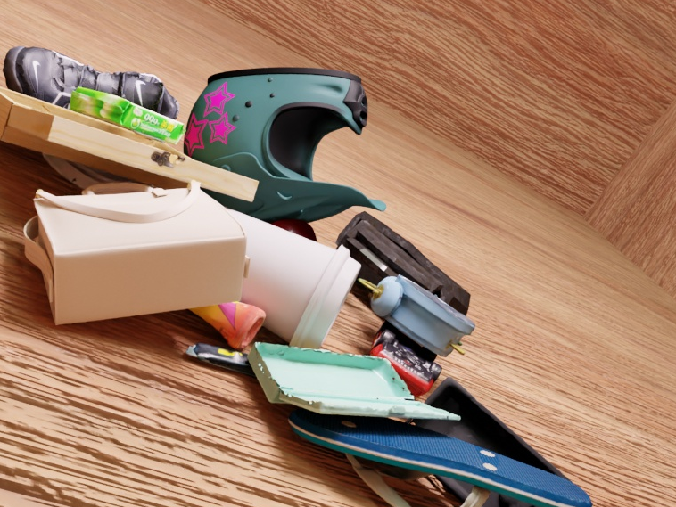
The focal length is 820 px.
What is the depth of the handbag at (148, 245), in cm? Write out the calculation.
Endpoints: (24, 254), (246, 244)
Real size: about 21.7 cm
Apparent size = sqrt((246 - 24)^2 + (254 - 244)^2) = 222 px
Distance = focal length * real size / apparent size = 820 * 21.7 / 222 = 80.2 cm
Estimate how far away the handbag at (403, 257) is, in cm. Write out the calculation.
Endpoints: (344, 228), (466, 314)
Real size: about 21.8 cm
Apparent size = sqrt((466 - 344)^2 + (314 - 228)^2) = 149 px
Distance = focal length * real size / apparent size = 820 * 21.8 / 149 = 120.0 cm
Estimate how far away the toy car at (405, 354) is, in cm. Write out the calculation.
Endpoints: (374, 340), (435, 382)
Real size: about 9.2 cm
Apparent size = sqrt((435 - 374)^2 + (382 - 340)^2) = 74 px
Distance = focal length * real size / apparent size = 820 * 9.2 / 74 = 101.9 cm
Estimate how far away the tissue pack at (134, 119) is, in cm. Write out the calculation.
Endpoints: (70, 95), (184, 134)
Real size: about 14.4 cm
Apparent size = sqrt((184 - 70)^2 + (134 - 95)^2) = 120 px
Distance = focal length * real size / apparent size = 820 * 14.4 / 120 = 98.4 cm
